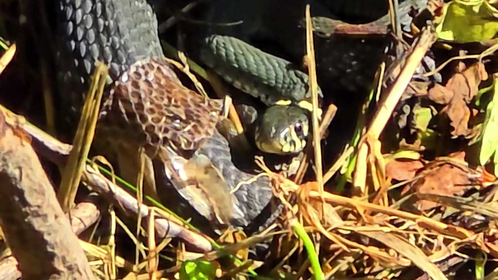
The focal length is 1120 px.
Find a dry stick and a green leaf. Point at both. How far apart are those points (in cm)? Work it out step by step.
Dry stick: pixel (314, 107), depth ~ 42.1 cm
Green leaf: pixel (197, 270), depth ~ 40.7 cm
Difference across the image ~ 7.4 cm
Depth difference = 42.1 - 40.7 = 1.4 cm
Straight-line distance = sqrt(difference across the image**2 + depth difference**2) = sqrt(7.4**2 + 1.4**2) = 7.5 cm
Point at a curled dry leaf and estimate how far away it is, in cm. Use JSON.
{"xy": [459, 95], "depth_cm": 47.1}
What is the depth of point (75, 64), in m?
0.440
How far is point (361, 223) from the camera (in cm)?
41.6
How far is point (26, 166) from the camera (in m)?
0.314
